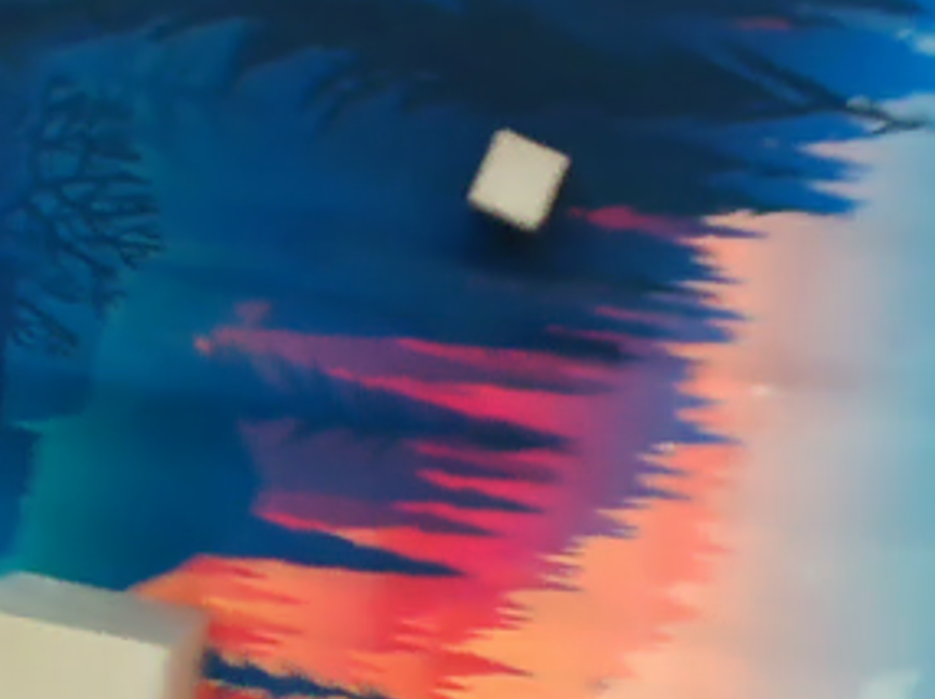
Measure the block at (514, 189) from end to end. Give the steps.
Actual span ≈ 2.3 cm
Edges: (501, 220), (535, 142)
Span in the image = √((535 − 501)² + (220 − 142)²) = 85 px
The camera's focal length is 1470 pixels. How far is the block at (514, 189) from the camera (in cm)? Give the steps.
Depth = focal length × actual span ÷ span in the image = 1470 × 2.3 ÷ 85 = 39.8 cm
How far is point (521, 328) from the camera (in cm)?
42.7
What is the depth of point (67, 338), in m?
0.43
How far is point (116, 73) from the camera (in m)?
0.43
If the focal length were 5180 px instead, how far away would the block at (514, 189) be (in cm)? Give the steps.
Depth = focal length × actual span ÷ span in the image = 5180 × 2.3 ÷ 85 = 140.2 cm
